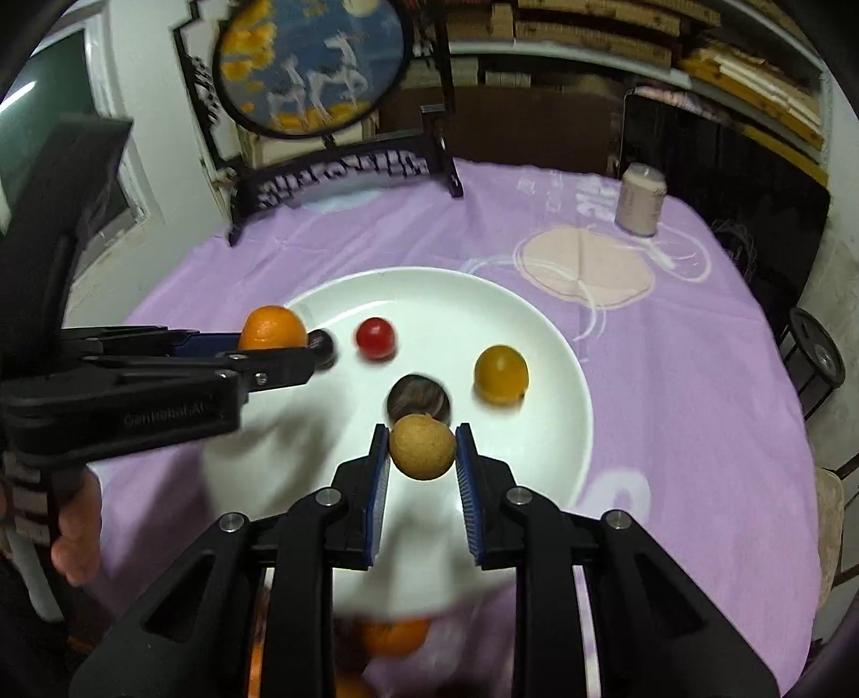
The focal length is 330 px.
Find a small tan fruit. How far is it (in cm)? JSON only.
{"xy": [422, 444], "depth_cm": 10.7}
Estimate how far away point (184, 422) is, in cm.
7.3
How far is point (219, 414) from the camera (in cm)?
8.2
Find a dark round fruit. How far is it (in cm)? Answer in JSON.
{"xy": [416, 393], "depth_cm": 20.1}
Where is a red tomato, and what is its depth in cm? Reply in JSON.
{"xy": [374, 337], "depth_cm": 23.5}
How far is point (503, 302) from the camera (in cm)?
25.0
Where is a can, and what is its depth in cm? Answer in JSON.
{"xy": [642, 187], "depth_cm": 31.9}
